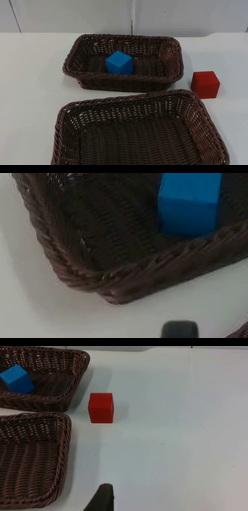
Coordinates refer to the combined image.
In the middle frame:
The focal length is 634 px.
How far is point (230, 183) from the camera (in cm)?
60.3
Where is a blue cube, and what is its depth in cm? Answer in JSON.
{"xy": [191, 196], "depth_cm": 52.0}
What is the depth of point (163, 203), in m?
0.53
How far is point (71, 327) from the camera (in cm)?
51.3
